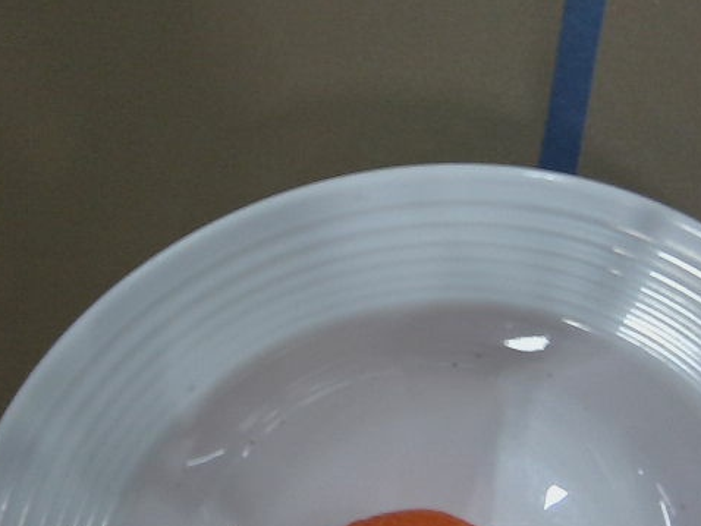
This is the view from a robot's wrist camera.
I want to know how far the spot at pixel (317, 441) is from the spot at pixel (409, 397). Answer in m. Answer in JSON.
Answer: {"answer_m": 0.026}
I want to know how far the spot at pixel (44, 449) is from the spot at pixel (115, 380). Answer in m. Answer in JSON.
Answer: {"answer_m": 0.020}
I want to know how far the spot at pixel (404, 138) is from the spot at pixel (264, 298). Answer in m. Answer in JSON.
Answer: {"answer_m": 0.057}
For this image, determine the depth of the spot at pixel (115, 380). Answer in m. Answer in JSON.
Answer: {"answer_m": 0.139}
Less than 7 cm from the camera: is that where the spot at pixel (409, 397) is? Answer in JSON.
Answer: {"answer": false}
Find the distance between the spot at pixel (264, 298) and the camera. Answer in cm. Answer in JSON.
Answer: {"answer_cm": 13.9}
